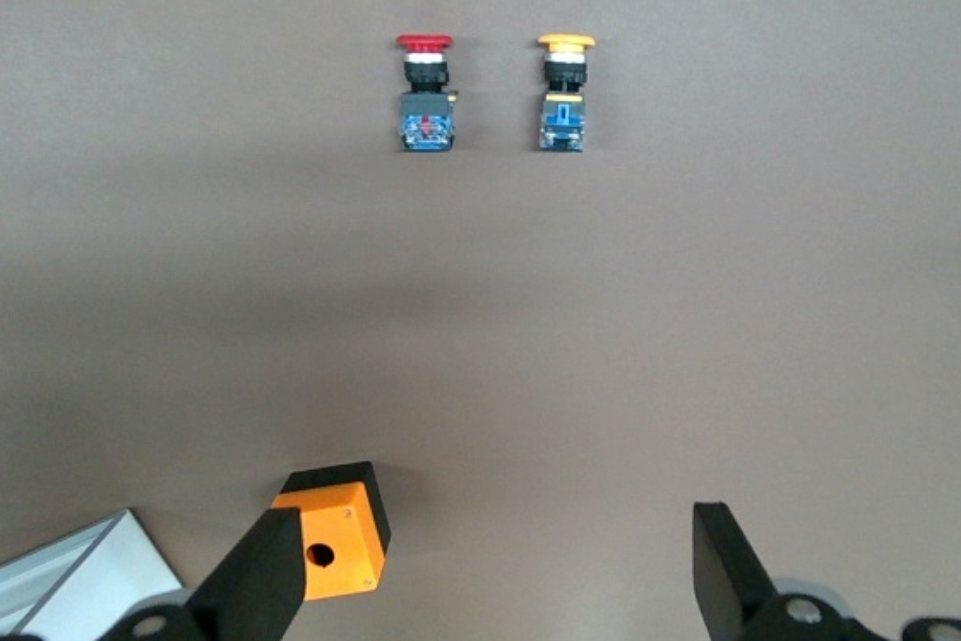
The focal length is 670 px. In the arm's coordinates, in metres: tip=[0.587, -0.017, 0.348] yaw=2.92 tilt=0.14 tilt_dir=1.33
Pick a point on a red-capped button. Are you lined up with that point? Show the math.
Red-capped button: pixel (418, 41)
Spot straight below the gripper: (523, 236)
Error right in the image ≈ -0.066 m
Error up in the image ≈ 0.139 m
Image right, in the arm's axes = (cos(yaw), sin(yaw)) = (cos(2.92), sin(2.92)) = (-0.976, 0.220)
Image up, in the arm's axes = (-sin(yaw), cos(yaw)) = (-0.220, -0.976)
Move = error right * image right + error up * image up = -0.066 * (-0.976, 0.220) + 0.139 * (-0.220, -0.976) = (0.034, -0.150) m
Goal = tip + move = (0.587, -0.017) + (0.034, -0.150) = (0.621, -0.167) m
Length of the move = sqrt(0.034^2 + (-0.150)^2) = 0.154 m
Lined up (within 0.02 m)? 0.154 >= 0.02, so no
